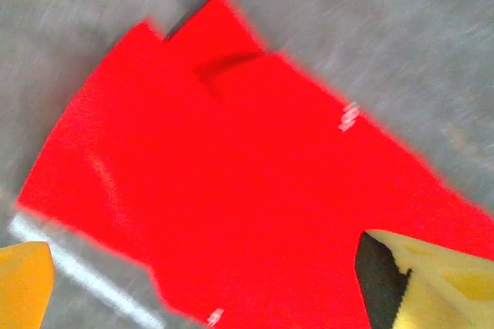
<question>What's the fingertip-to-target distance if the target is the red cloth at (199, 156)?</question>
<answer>130 mm</answer>
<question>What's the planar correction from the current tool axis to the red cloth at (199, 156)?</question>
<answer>2 mm left, 47 mm down</answer>
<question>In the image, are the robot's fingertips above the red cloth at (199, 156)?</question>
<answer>no</answer>
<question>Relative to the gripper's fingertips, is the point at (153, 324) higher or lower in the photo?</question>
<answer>lower</answer>
